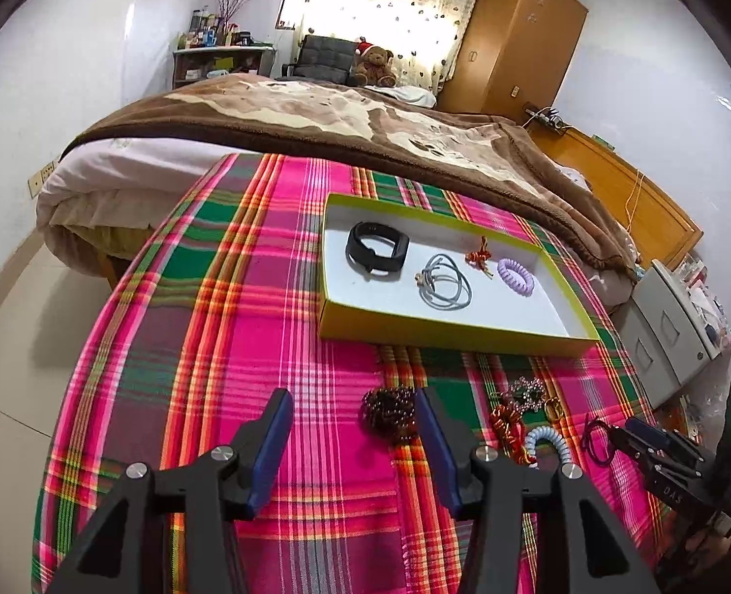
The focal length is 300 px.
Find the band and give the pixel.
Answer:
(377, 254)

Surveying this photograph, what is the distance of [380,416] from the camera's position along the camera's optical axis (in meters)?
0.155

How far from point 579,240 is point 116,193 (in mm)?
1071

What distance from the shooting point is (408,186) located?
0.419 metres

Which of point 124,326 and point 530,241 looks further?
point 530,241

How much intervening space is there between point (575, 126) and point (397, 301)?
2.107 metres

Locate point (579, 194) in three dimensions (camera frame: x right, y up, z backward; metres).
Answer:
(0.809, 0.398, -0.887)

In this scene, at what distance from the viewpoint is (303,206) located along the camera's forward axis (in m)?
0.308

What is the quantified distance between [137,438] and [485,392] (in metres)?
0.228

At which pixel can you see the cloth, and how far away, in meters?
[269, 293], 0.211 meters

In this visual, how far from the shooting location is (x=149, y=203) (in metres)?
0.437

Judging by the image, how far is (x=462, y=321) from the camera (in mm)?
245

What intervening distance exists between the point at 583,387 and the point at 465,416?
163mm

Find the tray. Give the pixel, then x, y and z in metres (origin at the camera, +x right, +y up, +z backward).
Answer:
[456,330], at (0.062, -0.022, -0.200)

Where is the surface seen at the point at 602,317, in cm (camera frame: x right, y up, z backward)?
(35.2, -2.4, -34.7)

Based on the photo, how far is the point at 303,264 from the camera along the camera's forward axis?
244 mm

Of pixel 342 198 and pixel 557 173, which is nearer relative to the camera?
pixel 342 198

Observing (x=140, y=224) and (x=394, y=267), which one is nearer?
(x=394, y=267)

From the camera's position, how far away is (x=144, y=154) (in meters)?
0.397

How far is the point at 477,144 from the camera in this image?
4.224 ft
